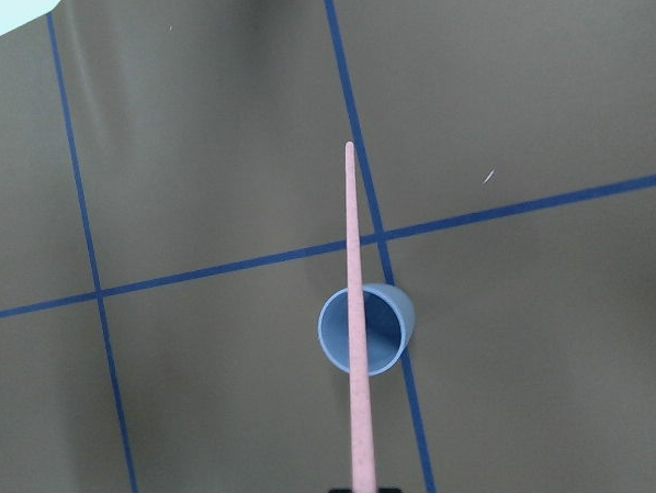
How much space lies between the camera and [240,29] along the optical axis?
1.937 feet

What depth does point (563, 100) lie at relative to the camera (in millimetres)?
472

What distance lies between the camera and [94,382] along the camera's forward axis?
694 mm

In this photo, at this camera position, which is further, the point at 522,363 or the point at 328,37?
the point at 328,37

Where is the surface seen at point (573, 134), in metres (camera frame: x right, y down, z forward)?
(0.227, -0.104, 0.471)

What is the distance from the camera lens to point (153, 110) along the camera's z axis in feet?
2.100

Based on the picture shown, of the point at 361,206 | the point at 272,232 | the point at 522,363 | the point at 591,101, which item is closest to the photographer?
the point at 591,101

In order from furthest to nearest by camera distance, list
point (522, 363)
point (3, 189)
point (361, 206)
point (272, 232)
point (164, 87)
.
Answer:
point (3, 189), point (164, 87), point (272, 232), point (361, 206), point (522, 363)

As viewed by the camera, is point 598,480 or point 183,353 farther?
point 183,353

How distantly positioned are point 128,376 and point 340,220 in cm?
36.2

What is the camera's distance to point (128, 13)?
647 millimetres

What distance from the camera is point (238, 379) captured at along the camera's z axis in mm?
612

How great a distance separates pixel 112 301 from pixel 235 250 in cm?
20.3

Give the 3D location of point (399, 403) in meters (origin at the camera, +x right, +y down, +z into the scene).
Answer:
(0.076, 0.167, 0.541)

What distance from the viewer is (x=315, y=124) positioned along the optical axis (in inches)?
22.10

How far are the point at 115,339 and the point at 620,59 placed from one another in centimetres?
65.9

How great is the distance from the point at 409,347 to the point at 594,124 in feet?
0.910

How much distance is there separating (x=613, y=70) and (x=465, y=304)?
253mm

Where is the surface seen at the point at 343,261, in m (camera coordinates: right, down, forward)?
(0.017, 0.017, 0.557)

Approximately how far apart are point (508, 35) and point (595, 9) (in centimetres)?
7.6

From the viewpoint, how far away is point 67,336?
70.9cm

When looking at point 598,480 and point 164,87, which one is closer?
point 598,480

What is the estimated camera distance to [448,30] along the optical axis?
50.6 cm
